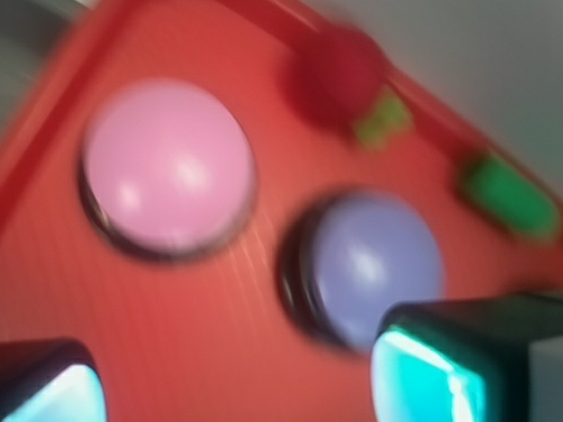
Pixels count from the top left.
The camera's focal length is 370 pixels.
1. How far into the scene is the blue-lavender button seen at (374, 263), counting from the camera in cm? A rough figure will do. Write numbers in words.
Eighteen centimetres
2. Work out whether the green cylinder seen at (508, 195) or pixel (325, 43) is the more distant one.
The green cylinder seen at (508, 195)
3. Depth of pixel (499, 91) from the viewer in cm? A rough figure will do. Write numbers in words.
Twenty-one centimetres
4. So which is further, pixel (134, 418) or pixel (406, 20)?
Pixel (406, 20)
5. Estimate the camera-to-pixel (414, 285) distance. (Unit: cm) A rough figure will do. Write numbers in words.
Nineteen centimetres
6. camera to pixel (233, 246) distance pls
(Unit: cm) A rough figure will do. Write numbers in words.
Nineteen centimetres
